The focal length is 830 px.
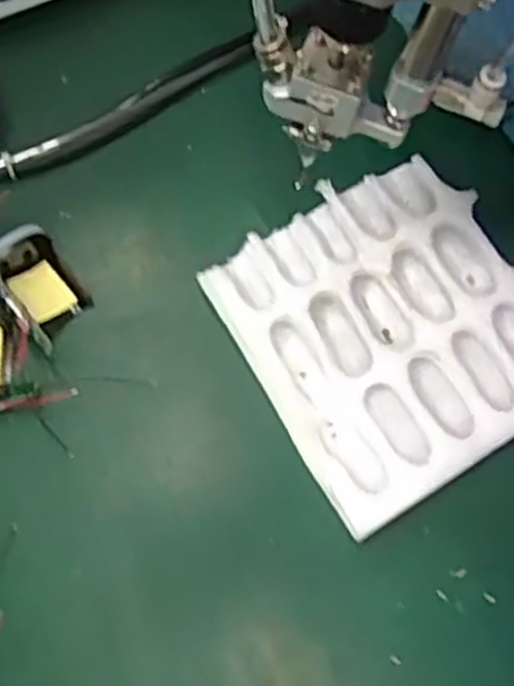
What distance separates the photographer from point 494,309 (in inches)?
14.79

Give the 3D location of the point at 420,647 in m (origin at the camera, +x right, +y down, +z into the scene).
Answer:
(0.067, 0.122, 0.355)

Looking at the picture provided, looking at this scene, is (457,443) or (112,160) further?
(112,160)

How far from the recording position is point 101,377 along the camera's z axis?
1.212 ft

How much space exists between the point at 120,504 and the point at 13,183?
0.161 metres

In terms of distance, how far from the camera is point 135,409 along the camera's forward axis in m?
0.366

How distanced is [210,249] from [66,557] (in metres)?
0.147

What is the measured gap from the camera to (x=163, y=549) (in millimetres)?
358

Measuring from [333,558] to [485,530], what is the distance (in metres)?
0.066

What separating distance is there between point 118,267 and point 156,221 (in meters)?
0.029

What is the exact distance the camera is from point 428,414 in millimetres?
365

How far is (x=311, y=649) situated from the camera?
1.157ft

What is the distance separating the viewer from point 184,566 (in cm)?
35.8

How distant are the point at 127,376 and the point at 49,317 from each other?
4.6 centimetres

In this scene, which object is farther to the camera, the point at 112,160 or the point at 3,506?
the point at 112,160

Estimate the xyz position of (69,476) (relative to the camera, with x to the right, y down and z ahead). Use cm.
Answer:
(-7.8, 5.5, 35.9)

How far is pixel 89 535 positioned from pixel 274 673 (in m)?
0.092

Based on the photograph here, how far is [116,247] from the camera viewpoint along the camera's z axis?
0.394 metres

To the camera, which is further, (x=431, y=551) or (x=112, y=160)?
(x=112, y=160)

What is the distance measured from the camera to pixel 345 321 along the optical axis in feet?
1.256

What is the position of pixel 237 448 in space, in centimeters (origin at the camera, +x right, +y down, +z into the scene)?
(-0.8, 4.5, 37.0)
